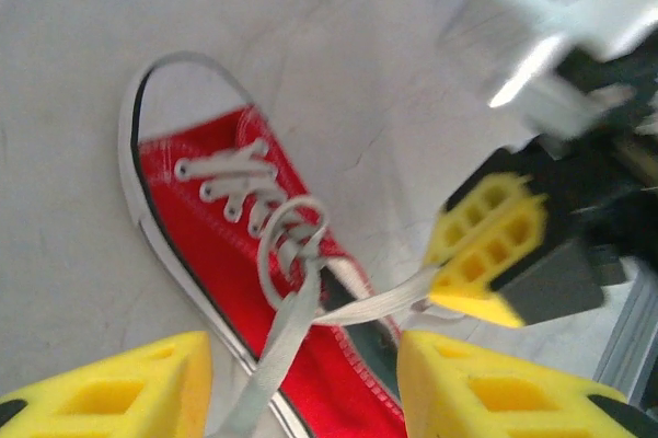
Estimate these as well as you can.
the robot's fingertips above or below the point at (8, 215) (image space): below
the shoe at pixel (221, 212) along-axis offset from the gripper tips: 12.3 cm
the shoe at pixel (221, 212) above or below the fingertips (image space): above
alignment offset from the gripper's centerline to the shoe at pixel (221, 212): left by 4.1 cm, then down by 3.3 cm
